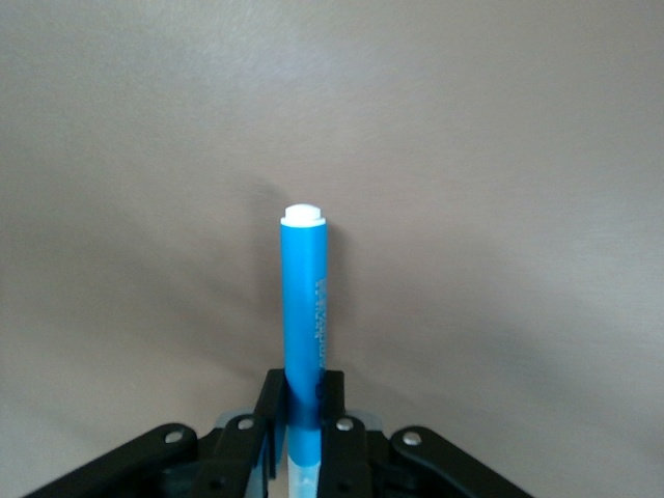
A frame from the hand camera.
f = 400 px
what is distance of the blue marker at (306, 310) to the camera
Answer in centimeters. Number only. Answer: 12.8
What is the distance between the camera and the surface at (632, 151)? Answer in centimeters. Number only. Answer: 14.8
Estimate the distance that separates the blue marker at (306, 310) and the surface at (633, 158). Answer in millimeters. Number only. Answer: 134
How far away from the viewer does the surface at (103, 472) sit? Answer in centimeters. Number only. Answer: 9.7
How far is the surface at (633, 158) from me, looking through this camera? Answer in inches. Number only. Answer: 5.8
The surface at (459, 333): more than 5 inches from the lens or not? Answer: yep
